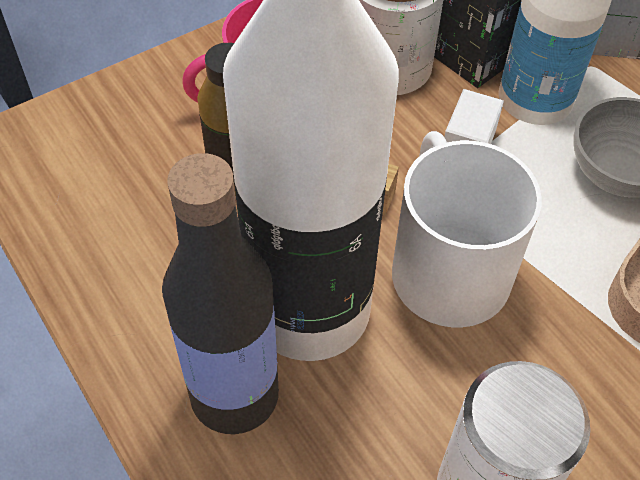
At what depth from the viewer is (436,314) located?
612mm

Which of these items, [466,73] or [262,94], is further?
[466,73]

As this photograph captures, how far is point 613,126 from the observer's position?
27.96 inches

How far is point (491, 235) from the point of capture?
2.141ft

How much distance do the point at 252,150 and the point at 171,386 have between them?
0.727ft

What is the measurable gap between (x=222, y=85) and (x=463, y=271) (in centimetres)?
20.6

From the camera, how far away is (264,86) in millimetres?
408

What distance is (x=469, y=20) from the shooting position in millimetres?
712

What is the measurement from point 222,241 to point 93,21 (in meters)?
1.882

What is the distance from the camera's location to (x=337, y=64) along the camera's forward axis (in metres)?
0.400

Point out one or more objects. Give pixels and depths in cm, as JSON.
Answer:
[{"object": "can", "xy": [517, 427], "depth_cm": 45.0}, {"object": "bottle", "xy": [219, 302], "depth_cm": 44.8}]

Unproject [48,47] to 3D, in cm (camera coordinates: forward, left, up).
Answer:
(209.7, 65.1, 46.1)

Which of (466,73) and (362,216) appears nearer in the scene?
(362,216)

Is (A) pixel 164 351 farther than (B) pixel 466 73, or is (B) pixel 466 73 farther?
(B) pixel 466 73

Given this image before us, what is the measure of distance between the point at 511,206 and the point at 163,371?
0.874 ft

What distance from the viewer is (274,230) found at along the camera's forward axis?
484mm

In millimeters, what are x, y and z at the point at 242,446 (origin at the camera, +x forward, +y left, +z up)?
(569, 50, -134)

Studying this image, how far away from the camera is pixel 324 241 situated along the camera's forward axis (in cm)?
48.6
